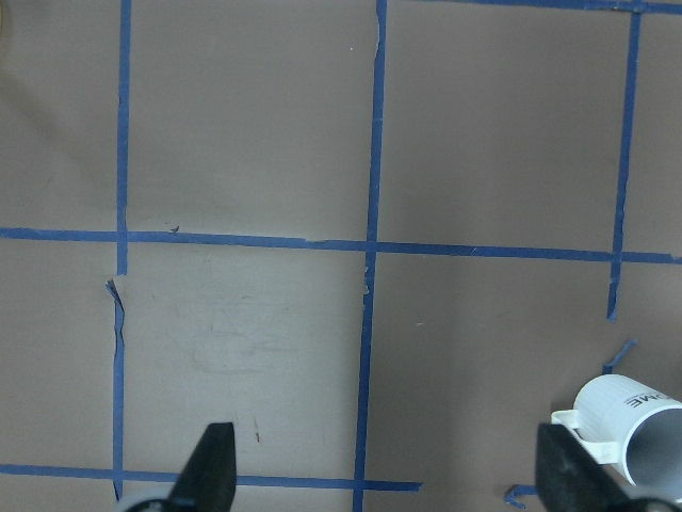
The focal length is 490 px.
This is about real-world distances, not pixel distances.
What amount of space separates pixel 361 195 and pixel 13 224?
0.34 m

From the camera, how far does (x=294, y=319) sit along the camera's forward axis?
0.48 metres

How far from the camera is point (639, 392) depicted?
0.43 meters

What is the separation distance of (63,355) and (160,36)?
31.9 centimetres

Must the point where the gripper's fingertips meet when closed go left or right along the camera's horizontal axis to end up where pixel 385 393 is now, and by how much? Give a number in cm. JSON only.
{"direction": "right", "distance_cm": 2.8}

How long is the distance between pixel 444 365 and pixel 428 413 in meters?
0.05

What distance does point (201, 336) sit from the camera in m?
0.48

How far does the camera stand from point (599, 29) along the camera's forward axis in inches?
18.37

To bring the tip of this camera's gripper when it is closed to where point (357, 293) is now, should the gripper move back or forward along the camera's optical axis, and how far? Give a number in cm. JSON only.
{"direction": "forward", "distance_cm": 32.0}

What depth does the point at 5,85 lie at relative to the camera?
0.46 meters

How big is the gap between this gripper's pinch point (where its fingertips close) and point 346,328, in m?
0.32

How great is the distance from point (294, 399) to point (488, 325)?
204mm

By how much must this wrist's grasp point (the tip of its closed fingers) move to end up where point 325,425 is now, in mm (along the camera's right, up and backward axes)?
(-31, -108, -328)

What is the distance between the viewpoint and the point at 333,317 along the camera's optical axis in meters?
0.48

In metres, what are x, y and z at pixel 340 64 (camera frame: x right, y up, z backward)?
(-0.003, 0.182, -0.466)

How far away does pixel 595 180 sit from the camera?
0.48 metres

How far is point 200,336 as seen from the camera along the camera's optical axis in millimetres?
481

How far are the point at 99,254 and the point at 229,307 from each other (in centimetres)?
13.4

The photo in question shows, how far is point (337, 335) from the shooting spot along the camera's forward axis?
19.01 inches

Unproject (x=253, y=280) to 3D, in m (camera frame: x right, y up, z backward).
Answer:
(-0.088, -0.021, -0.479)

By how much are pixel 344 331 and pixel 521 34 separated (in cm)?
32.8

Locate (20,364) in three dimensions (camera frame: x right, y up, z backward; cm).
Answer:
(-31.5, -10.4, -48.1)
